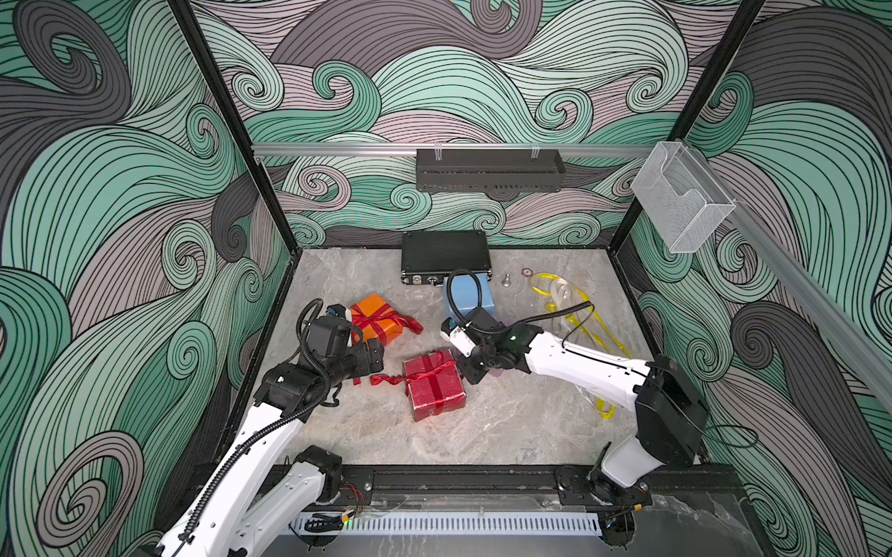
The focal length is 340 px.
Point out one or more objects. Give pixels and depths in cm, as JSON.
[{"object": "black hard case", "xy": [436, 256], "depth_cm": 116.1}, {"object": "black base rail", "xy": [378, 479], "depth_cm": 76.9}, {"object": "white slotted cable duct", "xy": [535, 523], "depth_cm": 70.8}]
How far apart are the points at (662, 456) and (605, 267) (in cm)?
82.1
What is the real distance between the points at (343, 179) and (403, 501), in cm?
89.7
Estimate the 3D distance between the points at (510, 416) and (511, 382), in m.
0.089
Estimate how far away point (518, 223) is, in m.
1.208
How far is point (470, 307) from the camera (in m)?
0.979
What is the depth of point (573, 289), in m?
1.104
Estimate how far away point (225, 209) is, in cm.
89.3
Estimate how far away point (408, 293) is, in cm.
110.9
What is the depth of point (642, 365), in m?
0.475
